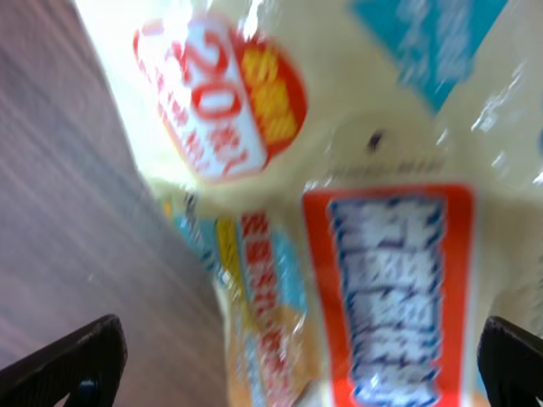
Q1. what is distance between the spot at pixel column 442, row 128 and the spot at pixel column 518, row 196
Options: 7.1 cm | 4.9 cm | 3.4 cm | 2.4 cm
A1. 3.4 cm

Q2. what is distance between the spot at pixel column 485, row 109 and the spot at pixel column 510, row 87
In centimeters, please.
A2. 0.8 cm.

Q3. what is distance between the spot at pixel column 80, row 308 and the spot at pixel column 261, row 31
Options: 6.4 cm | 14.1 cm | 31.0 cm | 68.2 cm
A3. 14.1 cm

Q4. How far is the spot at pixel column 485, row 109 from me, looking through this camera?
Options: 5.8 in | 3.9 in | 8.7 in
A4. 3.9 in

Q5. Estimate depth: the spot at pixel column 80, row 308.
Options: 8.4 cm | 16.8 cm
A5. 16.8 cm

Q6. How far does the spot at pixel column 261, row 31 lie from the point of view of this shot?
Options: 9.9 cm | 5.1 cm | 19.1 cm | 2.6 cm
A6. 9.9 cm

